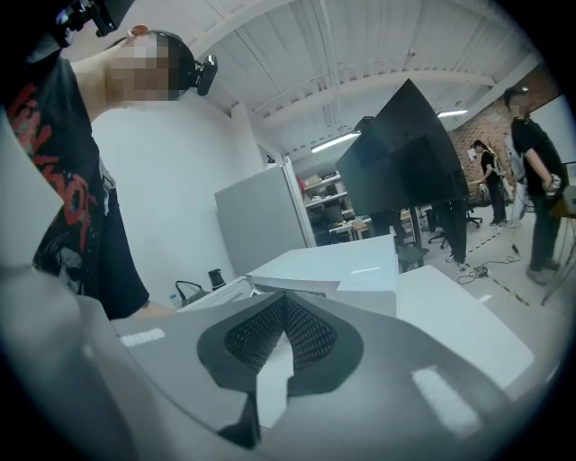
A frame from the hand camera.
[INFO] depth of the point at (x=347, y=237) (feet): 8.5
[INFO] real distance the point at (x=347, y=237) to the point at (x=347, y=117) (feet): 8.6
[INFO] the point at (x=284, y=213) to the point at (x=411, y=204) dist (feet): 3.0
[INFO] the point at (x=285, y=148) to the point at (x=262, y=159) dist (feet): 7.0
